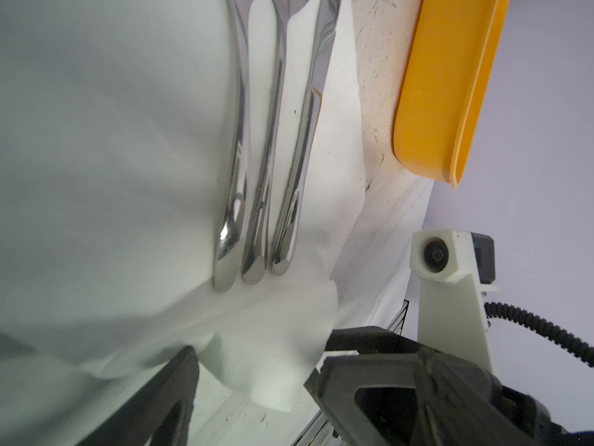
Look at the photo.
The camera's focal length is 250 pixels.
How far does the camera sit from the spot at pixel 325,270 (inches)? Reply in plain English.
From where the picture was taken, the spot at pixel 325,270 is about 8.0 inches away.

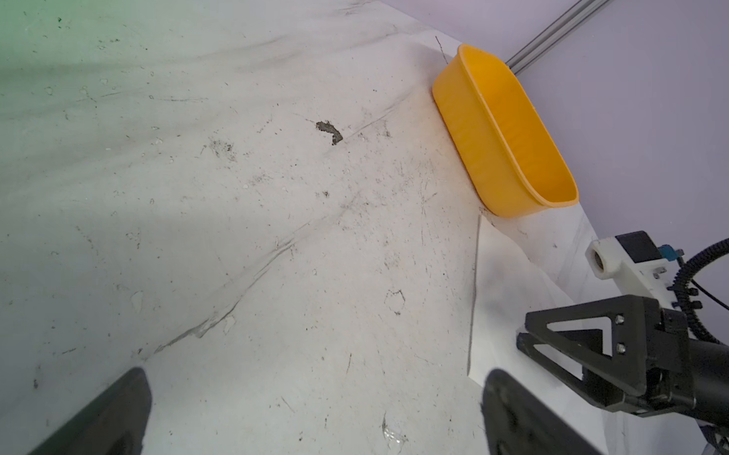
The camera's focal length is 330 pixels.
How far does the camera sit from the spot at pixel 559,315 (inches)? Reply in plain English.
From where the picture was taken, the spot at pixel 559,315 is about 12.4 inches away.

